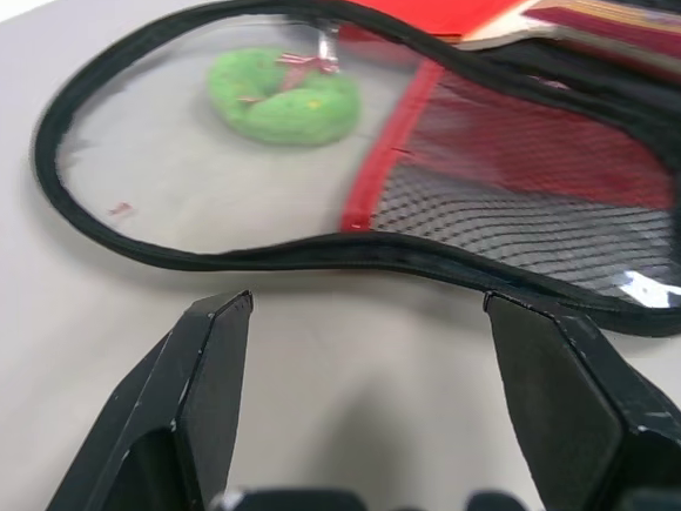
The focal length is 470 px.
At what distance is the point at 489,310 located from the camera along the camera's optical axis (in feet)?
0.344

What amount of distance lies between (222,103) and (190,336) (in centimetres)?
15.0

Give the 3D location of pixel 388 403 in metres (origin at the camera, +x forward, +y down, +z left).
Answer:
(0.121, 0.039, -0.012)

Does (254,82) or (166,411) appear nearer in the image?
(166,411)

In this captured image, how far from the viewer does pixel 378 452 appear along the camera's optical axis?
0.112 meters

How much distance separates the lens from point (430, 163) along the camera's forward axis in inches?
7.04

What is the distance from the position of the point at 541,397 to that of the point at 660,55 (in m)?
0.213

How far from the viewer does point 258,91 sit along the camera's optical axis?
202mm

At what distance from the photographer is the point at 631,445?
0.061 meters

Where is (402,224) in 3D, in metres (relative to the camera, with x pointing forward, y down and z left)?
(0.152, -0.010, -0.020)

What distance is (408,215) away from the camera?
6.14 inches

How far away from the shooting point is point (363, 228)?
5.84 inches

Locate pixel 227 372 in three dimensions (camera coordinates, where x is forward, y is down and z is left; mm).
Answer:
(80, 20, 20)

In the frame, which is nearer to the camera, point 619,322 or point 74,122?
point 619,322

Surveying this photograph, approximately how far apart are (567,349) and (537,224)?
9.9 cm

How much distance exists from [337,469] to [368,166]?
0.106m

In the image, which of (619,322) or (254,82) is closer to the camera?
(619,322)

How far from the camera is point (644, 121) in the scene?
0.196 m

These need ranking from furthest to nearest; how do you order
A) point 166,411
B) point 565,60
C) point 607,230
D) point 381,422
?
1. point 565,60
2. point 607,230
3. point 381,422
4. point 166,411

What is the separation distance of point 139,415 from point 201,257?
8.4 cm

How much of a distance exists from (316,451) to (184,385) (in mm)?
59

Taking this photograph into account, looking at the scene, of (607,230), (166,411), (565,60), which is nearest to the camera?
(166,411)

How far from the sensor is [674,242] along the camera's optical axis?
157mm
